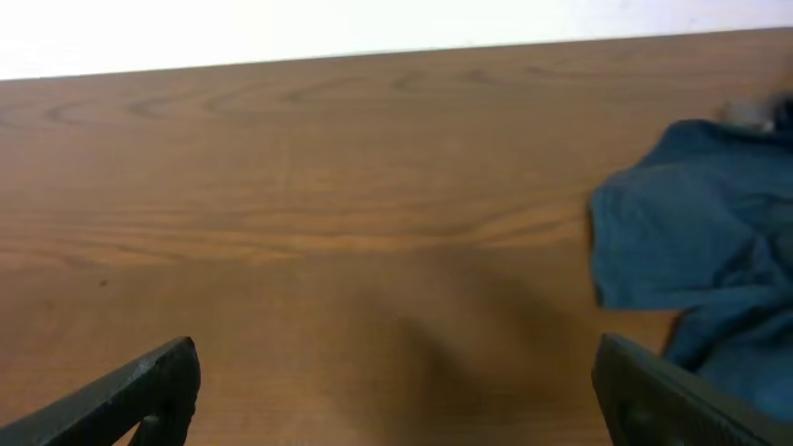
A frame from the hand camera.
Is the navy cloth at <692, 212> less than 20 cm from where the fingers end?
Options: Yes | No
No
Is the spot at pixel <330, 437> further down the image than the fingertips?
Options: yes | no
yes
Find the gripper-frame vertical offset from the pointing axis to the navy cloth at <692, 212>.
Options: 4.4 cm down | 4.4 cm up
4.4 cm down
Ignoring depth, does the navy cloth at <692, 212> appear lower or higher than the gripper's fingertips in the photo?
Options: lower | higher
higher
